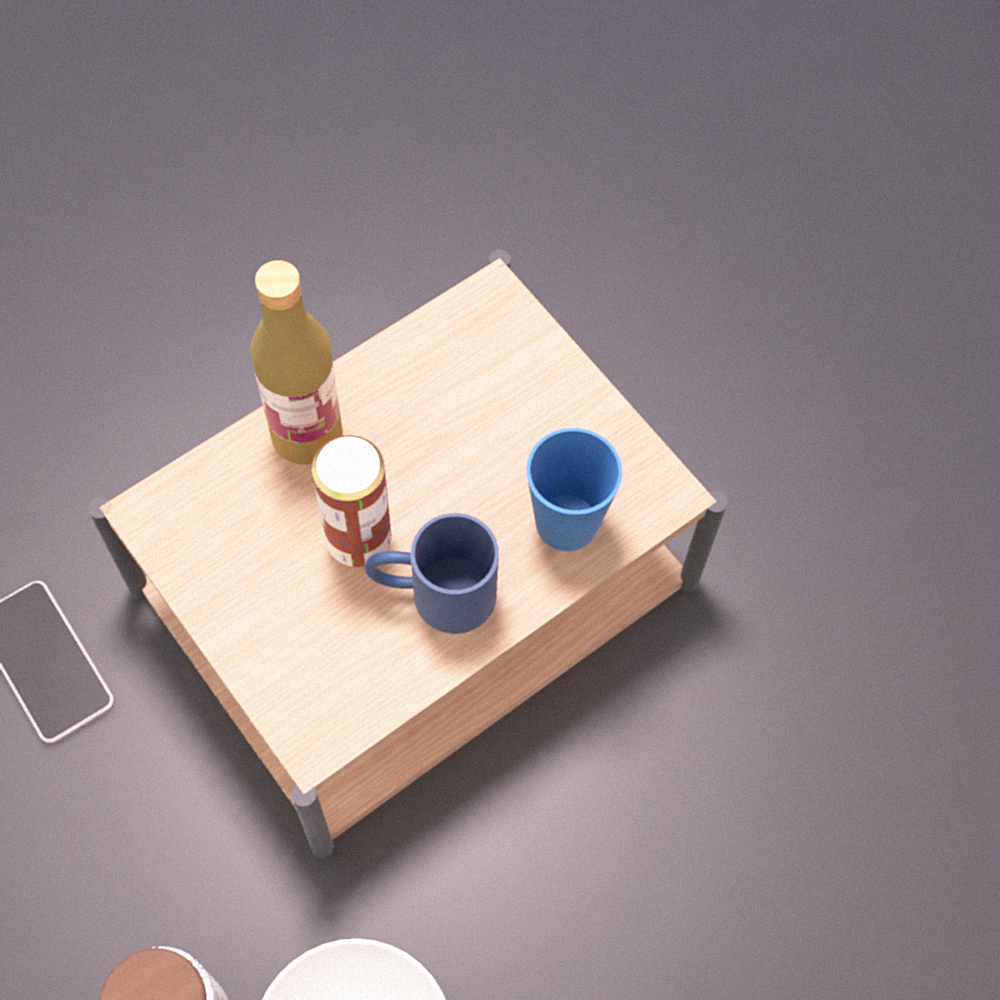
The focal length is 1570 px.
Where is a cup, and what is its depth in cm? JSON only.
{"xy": [572, 484], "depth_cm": 126.8}
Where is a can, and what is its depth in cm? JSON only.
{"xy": [352, 499], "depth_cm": 113.7}
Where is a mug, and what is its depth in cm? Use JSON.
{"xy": [449, 566], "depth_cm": 125.3}
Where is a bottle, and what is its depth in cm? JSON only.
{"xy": [293, 368], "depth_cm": 115.9}
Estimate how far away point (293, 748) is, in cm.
119.1
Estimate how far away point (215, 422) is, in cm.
150.6
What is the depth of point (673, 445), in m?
1.506
